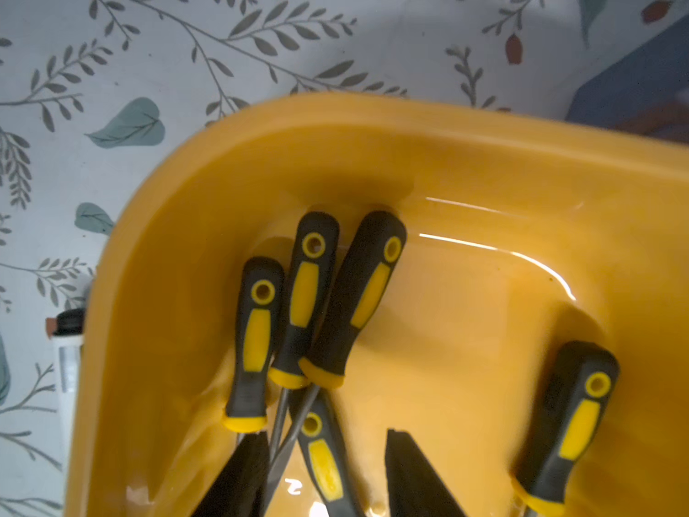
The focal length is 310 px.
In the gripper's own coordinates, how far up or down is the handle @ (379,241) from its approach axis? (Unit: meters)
up 0.051
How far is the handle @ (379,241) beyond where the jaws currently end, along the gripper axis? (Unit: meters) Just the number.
0.034
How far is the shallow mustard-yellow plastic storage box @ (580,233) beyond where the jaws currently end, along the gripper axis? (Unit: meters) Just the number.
0.034
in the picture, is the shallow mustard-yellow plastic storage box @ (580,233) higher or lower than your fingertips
higher
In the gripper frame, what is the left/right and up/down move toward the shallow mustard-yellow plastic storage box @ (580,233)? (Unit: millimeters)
right 86, up 53
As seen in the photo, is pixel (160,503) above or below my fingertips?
below
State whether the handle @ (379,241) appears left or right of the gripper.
right
